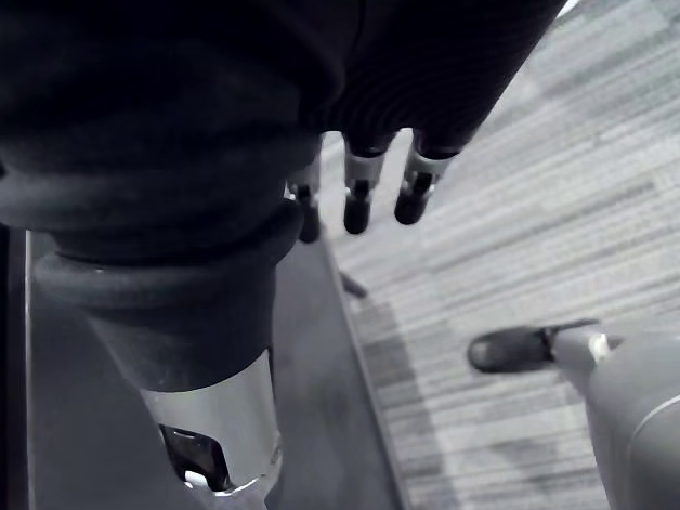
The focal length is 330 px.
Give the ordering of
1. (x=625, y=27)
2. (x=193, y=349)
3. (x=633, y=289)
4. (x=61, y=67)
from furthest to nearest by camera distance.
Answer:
1. (x=625, y=27)
2. (x=633, y=289)
3. (x=193, y=349)
4. (x=61, y=67)

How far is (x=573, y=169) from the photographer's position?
56.4 centimetres

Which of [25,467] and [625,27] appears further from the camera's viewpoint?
[625,27]

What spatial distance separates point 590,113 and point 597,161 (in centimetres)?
9.0

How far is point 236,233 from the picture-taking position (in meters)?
0.06

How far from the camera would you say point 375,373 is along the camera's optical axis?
61.9 centimetres

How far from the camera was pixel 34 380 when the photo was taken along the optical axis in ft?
0.39

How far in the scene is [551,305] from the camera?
1.727ft

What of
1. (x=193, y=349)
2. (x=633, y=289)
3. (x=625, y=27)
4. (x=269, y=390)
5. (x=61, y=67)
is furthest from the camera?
(x=625, y=27)

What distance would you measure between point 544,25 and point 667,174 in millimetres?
628

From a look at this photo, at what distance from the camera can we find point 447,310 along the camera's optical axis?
588 mm

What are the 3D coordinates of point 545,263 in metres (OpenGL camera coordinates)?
(0.334, -0.015, -0.545)

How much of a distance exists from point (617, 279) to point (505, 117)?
339mm

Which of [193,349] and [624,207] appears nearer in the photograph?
[193,349]

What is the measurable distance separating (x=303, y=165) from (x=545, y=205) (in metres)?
0.62

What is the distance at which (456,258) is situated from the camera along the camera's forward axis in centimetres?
60.4

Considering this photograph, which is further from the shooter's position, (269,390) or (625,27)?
(625,27)

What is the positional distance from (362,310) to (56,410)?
0.56 m

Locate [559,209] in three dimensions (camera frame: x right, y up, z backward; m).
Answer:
(0.361, 0.074, -0.557)

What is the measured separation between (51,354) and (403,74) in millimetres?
162

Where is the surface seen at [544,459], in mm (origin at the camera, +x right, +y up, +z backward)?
(303, -305, -482)

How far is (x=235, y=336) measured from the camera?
0.223ft

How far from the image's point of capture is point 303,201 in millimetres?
143
